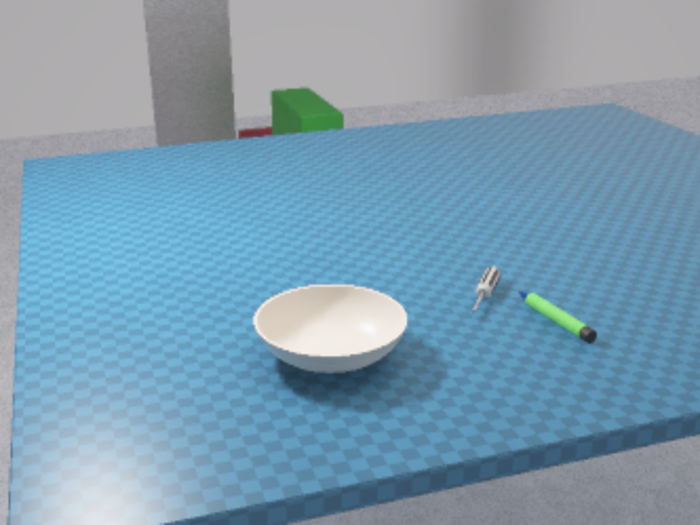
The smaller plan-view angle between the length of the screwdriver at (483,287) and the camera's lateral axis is 70°.
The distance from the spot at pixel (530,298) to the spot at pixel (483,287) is 6.0cm.
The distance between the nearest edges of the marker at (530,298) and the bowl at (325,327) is 19.1cm.
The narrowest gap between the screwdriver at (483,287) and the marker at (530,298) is 3.0cm.
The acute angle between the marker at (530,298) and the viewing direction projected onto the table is 28°.
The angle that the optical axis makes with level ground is 24°.
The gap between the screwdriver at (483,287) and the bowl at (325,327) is 11.3cm.
